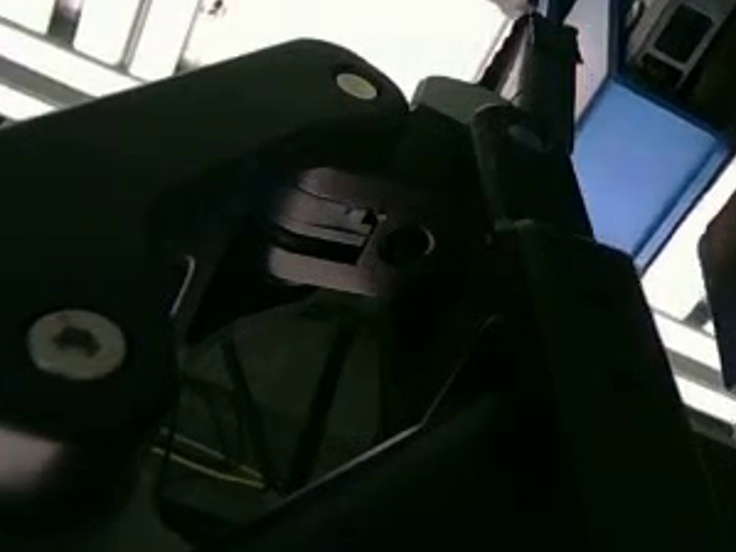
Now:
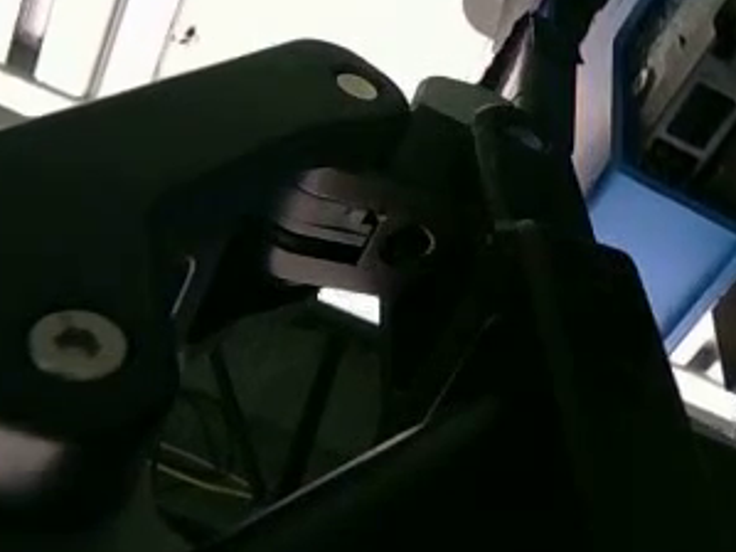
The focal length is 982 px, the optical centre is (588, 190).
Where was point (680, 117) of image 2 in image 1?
[665, 33]
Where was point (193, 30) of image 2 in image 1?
[220, 2]
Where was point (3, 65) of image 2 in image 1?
[44, 35]
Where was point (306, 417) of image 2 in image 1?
[315, 406]
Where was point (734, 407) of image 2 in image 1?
hidden
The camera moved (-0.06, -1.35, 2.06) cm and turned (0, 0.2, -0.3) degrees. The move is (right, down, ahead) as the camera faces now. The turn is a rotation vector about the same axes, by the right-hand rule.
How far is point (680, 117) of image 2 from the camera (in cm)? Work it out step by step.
Same point in image 1: (665, 33)
Lens distortion: small
With the camera's turn undone = (665, 33) rotated by (0, -0.2, 0.3) degrees = (662, 33)
Disparity in y = 33 - 117 = -84 px
Pixels from centre = 33 - 190 = -157 px
Depth = (focal length * move down - pixels from centre * move ahead) / disparity = (982 * (-1.35) - (-157) * 2.06) / (-84) = (-1325.7 - (-323.42)) / (-84) = -1002.28 / (-84) = 11.9 cm
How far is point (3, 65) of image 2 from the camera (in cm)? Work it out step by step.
Same point in image 1: (44, 35)
Lens distortion: too large to triangulate
Depth ~ 29.1 cm
